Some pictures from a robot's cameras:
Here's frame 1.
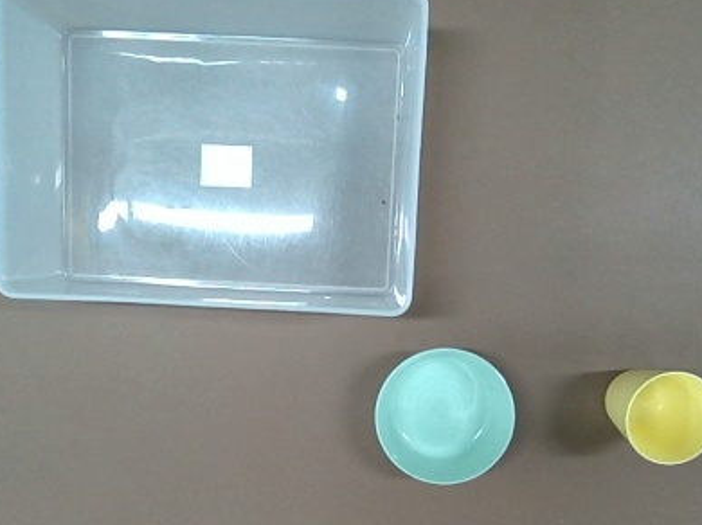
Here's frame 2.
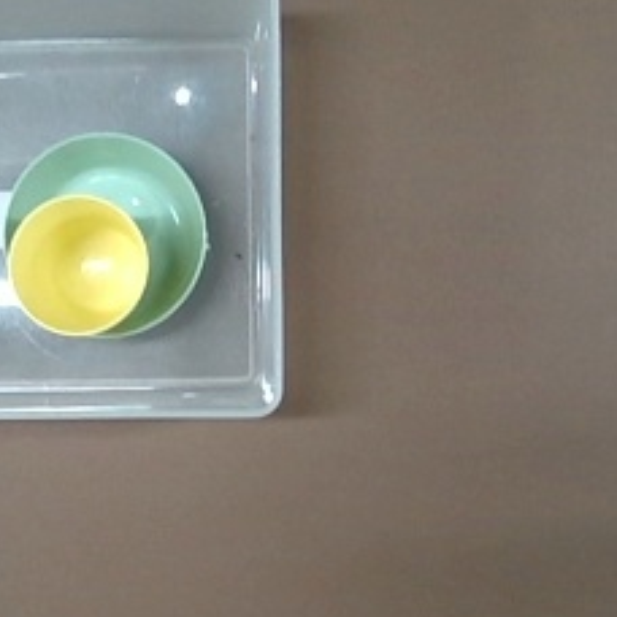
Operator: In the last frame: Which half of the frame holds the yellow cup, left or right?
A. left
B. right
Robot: A
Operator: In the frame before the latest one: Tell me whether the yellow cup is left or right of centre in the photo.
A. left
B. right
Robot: B
